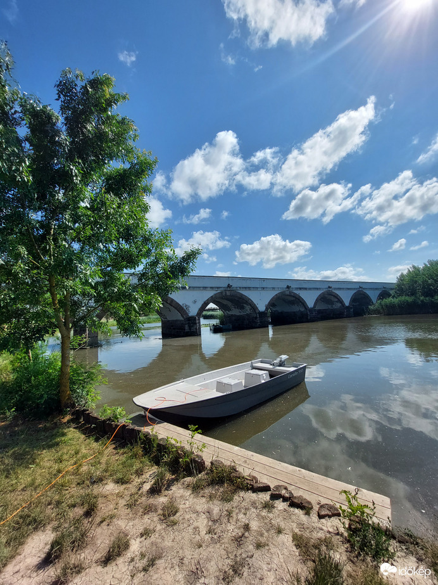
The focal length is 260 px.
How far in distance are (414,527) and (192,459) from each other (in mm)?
2768

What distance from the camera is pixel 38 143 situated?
4062 mm

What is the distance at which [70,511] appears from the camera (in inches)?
99.9

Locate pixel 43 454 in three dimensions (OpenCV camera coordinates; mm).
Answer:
(-2414, 2235, 3541)

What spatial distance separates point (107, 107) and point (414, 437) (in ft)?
28.9

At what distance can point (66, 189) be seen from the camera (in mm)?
4379

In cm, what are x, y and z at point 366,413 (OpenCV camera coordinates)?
(358, 294, 625)

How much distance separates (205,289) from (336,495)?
22.1 m

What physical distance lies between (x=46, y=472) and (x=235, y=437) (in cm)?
352

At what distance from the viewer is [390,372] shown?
9703 millimetres

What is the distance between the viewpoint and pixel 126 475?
3090 millimetres

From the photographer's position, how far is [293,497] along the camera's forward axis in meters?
2.67

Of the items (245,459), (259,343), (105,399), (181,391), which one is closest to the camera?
(245,459)

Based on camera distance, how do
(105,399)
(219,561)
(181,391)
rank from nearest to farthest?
(219,561) → (181,391) → (105,399)

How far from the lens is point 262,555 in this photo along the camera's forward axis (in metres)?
2.08

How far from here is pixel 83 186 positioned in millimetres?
4234

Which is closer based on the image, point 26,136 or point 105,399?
point 26,136

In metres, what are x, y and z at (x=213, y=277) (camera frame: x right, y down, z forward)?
(-0.53, -1.51, 25.45)

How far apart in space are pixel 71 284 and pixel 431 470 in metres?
6.34

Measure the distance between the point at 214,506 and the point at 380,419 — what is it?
5.07 metres

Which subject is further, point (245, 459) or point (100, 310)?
point (100, 310)

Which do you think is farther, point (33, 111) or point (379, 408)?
point (379, 408)

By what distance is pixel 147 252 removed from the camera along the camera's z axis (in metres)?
5.21
